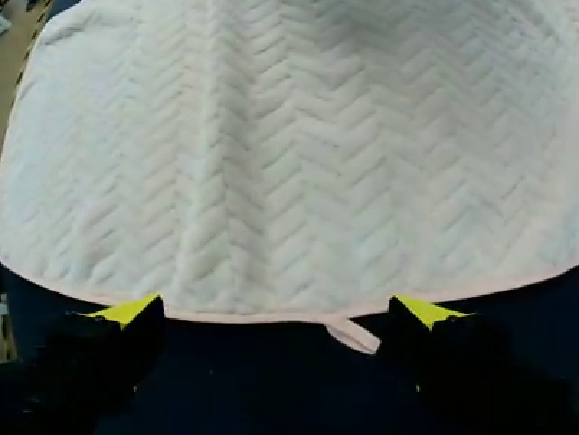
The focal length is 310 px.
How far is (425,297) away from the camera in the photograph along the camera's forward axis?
0.551 feet

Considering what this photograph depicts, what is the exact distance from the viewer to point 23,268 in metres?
0.197

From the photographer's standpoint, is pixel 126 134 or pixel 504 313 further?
pixel 126 134

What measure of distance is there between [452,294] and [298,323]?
0.097 metres

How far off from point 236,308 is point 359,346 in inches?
3.10

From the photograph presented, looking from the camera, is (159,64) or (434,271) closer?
(434,271)

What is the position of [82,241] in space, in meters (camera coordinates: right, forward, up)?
(-0.155, 0.192, -0.022)

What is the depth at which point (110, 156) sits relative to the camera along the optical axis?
198 mm

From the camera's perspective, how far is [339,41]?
18.9cm

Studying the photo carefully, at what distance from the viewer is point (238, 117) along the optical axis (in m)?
0.187

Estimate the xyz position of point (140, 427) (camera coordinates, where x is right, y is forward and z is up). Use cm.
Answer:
(-11.5, 18.3, -17.5)

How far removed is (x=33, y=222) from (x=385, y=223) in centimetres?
28.3

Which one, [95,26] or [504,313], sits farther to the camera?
[95,26]

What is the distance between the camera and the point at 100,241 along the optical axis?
0.625 feet

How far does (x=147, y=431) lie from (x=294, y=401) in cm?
12.7

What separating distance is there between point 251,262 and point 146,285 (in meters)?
0.074

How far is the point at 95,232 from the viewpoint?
192 mm

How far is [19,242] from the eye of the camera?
200 mm

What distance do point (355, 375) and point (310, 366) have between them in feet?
0.096

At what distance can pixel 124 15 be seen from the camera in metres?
0.214

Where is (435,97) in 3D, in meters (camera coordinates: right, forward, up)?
(0.101, 0.179, 0.079)
